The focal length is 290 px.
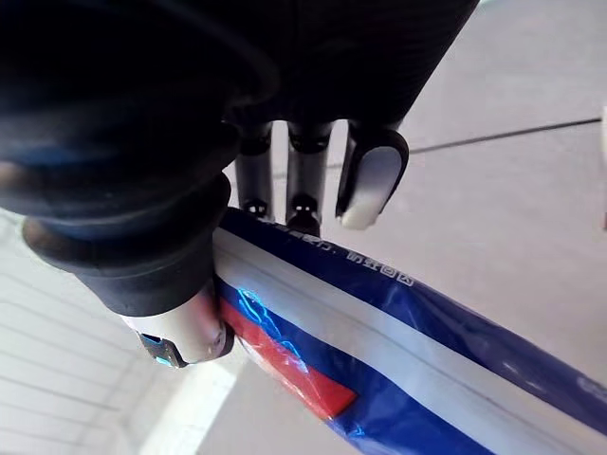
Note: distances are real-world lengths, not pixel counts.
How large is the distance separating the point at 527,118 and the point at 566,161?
10.5cm

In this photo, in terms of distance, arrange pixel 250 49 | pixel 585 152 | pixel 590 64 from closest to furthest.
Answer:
pixel 250 49 → pixel 590 64 → pixel 585 152

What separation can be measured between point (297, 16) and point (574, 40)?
1.658 ft

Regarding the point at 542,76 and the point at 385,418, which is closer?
the point at 385,418

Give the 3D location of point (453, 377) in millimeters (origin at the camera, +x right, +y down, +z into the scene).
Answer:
(41, 36, 74)

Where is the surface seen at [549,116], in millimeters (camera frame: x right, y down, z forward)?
(393, -189, 439)

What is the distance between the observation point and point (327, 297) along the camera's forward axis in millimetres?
83

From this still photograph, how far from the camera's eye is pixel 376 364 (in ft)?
0.25

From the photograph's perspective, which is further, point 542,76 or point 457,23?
point 542,76

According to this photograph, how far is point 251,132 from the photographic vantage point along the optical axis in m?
0.09

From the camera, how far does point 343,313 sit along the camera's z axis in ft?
0.27

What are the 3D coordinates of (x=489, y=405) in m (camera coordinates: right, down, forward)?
(0.049, 0.042, 0.072)

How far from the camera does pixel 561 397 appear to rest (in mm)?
70

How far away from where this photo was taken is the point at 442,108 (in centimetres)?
51.5

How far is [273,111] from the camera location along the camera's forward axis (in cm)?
8.0

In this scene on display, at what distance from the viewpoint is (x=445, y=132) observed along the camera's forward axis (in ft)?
1.80

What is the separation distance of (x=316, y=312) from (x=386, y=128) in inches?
2.35

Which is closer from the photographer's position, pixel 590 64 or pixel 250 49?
pixel 250 49

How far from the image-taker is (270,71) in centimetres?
6.1

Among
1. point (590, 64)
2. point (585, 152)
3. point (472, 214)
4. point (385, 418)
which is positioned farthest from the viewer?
point (472, 214)

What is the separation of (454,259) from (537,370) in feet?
1.90

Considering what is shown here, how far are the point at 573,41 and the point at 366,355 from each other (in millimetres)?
516

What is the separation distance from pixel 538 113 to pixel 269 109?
55.4 centimetres
